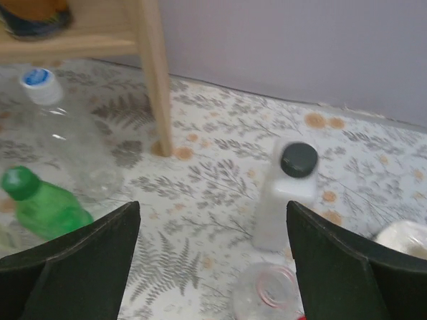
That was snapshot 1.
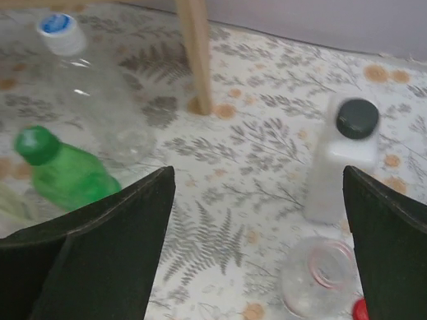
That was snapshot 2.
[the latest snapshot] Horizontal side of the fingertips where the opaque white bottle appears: right
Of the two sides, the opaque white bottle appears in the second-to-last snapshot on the right.
